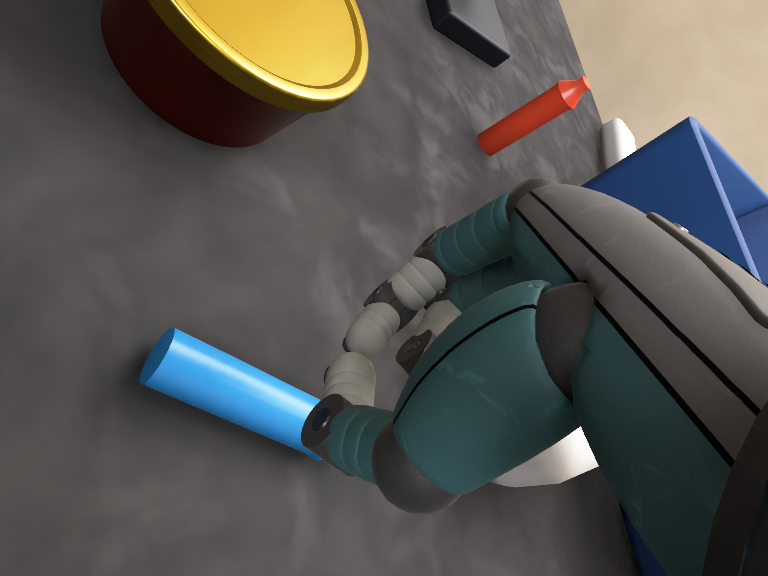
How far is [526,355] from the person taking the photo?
7.6 cm

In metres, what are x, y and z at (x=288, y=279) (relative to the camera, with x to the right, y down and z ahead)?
(-0.042, -0.004, 0.229)

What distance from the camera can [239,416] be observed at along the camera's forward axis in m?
0.176

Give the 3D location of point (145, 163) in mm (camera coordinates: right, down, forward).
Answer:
(-91, -47, 199)

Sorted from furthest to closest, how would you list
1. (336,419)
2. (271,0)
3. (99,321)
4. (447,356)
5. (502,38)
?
1. (502,38)
2. (271,0)
3. (99,321)
4. (336,419)
5. (447,356)

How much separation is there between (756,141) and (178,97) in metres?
2.787

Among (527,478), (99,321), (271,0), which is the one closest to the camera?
(99,321)

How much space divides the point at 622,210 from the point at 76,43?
0.204 metres

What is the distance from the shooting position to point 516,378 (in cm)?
7.6

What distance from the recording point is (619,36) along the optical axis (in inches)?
108.91

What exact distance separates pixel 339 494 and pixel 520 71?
46.3 cm

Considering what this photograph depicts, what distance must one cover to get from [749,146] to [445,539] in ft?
8.958

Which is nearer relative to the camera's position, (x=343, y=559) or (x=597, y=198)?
(x=597, y=198)

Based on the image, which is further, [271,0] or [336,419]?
[271,0]

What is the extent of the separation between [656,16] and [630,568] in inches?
119.03

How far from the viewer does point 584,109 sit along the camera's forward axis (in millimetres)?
642

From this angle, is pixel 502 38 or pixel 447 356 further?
pixel 502 38

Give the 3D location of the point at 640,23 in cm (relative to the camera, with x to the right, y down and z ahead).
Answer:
(132.3, -136.4, 269.4)

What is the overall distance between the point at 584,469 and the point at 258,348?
16.3 cm

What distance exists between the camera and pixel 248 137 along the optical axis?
0.222 m

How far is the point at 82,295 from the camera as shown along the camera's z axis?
0.550 feet

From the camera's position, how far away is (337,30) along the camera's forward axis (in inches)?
8.77

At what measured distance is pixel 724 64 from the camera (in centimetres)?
241.6
